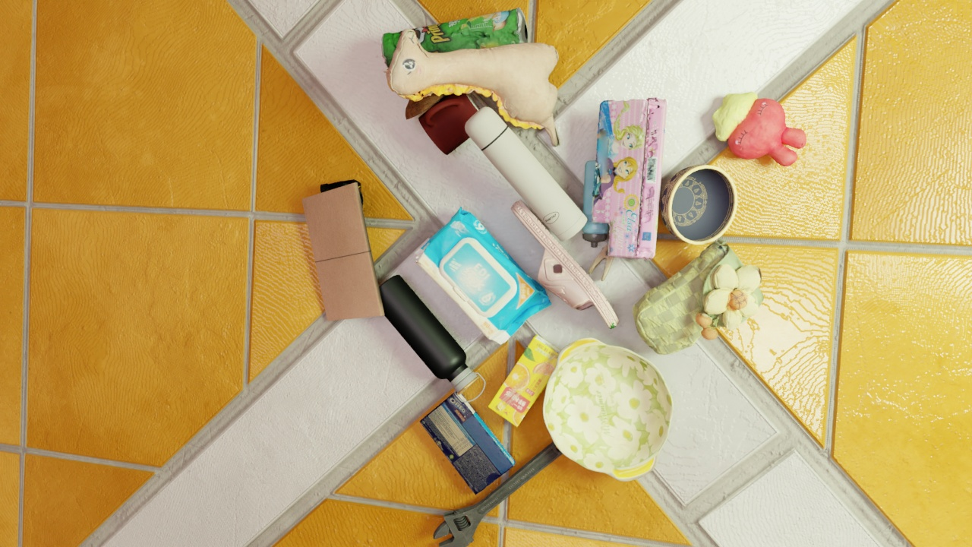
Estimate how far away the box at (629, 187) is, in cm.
101.4
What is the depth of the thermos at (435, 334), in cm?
110.9
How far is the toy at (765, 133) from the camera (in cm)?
99.4
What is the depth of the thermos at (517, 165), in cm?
101.0
